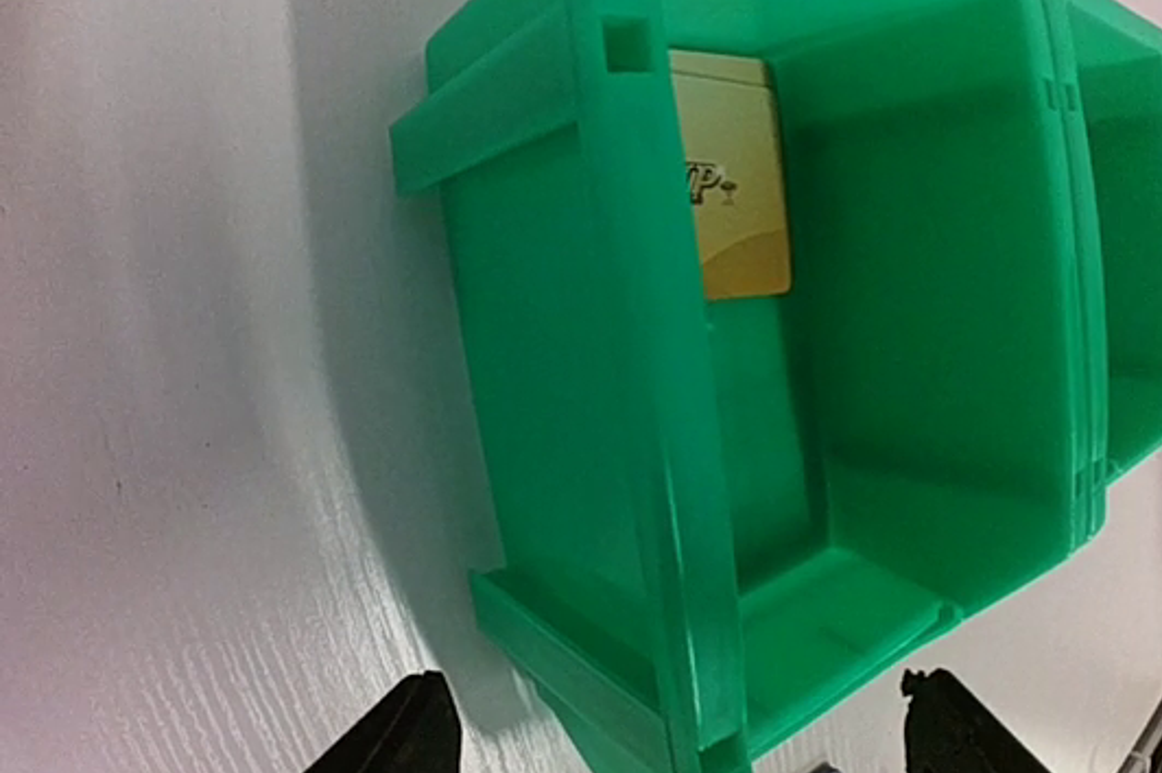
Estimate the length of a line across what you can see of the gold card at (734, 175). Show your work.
True size ≈ 6.0 cm
Opposite edges: (718, 56), (752, 296)
Size in pixels = √((752 - 718)² + (296 - 56)²) = 242 px
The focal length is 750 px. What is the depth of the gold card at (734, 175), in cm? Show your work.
Depth = focal length × true size / size in pixels = 750 × 6.0 / 242 = 18.6 cm
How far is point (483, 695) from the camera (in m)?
0.150
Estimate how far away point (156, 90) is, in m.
0.108
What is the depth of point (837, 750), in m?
0.227
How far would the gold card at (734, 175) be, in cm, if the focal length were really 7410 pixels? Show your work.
Depth = focal length × true size / size in pixels = 7410 × 6.0 / 242 = 183.7 cm
